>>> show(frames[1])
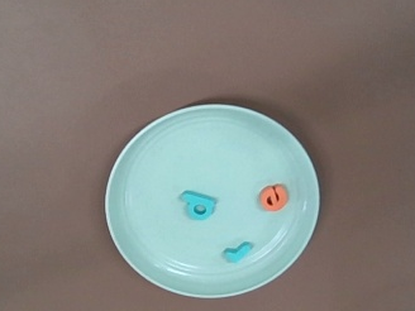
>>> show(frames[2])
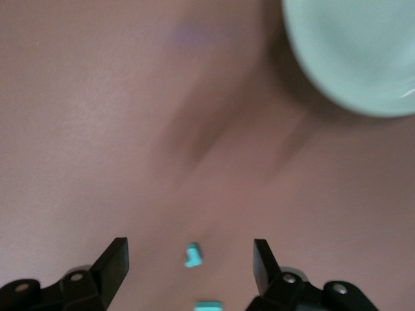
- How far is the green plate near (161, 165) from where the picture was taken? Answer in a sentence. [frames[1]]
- From the look of it, the green plate near (161, 165) is 45.6cm from the camera.
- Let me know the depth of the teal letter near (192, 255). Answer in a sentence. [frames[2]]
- The teal letter near (192, 255) appears at a camera distance of 26.7cm.
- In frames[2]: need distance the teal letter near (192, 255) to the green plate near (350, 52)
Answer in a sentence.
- Between the teal letter near (192, 255) and the green plate near (350, 52), the distance is 24.0cm.
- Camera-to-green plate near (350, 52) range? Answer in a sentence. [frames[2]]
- The green plate near (350, 52) has a depth from the camera of 19.9cm.
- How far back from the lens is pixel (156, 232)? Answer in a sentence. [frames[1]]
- In camera coordinates, pixel (156, 232) has a depth of 48.0cm.
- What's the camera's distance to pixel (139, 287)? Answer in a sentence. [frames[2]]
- The depth of pixel (139, 287) is 29.2cm.
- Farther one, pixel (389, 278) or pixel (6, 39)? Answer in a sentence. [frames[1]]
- Of pixel (389, 278) and pixel (6, 39), the more distant from the viewpoint is pixel (389, 278).
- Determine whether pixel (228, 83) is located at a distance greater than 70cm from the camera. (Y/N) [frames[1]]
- N
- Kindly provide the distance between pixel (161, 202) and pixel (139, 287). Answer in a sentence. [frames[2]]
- Measured point to point, pixel (161, 202) and pixel (139, 287) are 12.2cm apart.
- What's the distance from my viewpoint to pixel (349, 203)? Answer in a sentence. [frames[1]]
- The distance from the camera to pixel (349, 203) is 48.0cm.
